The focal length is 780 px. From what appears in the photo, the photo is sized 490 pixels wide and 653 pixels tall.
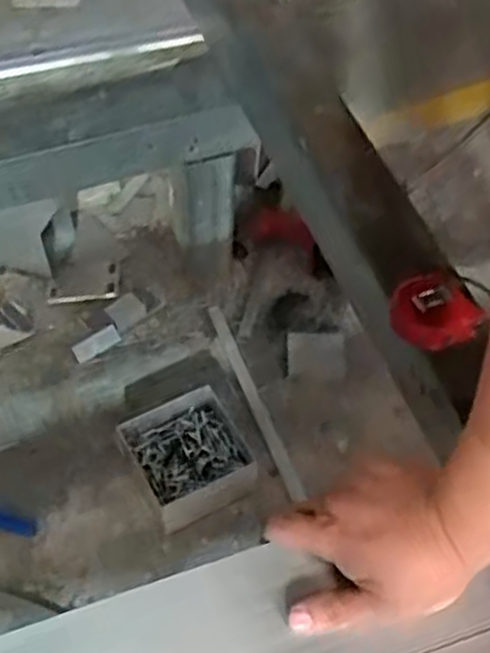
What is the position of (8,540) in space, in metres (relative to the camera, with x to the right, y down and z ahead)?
(-0.337, 0.302, 1.052)

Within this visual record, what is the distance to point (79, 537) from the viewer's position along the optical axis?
3.448 feet

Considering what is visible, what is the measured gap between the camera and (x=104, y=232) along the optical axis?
157.3cm

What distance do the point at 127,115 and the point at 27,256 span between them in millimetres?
433

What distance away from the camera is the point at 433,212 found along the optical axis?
5.359 feet

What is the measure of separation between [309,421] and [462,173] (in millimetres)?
709

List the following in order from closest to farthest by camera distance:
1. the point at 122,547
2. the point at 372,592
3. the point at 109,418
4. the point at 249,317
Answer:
the point at 372,592 → the point at 122,547 → the point at 109,418 → the point at 249,317

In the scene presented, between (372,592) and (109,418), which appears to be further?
(109,418)

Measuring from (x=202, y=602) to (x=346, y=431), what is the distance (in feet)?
2.497

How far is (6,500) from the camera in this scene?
1.088 metres

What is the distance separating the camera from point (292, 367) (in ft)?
4.262

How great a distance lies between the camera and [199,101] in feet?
3.749

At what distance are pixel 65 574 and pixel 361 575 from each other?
68.2 cm

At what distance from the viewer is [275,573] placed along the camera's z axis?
0.484 meters

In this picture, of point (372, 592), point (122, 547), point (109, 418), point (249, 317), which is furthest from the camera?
point (249, 317)

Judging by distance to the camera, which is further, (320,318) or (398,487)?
(320,318)

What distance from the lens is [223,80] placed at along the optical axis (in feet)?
3.907

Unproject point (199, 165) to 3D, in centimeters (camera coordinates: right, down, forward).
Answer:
(-6.7, -21.9, 114.2)

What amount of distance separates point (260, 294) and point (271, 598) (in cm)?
95.2

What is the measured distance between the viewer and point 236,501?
112.1 cm

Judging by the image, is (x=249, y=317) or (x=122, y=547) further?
(x=249, y=317)

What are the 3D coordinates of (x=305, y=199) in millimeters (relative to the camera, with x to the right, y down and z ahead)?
(112, -233, 1563)

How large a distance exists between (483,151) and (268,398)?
2.591ft
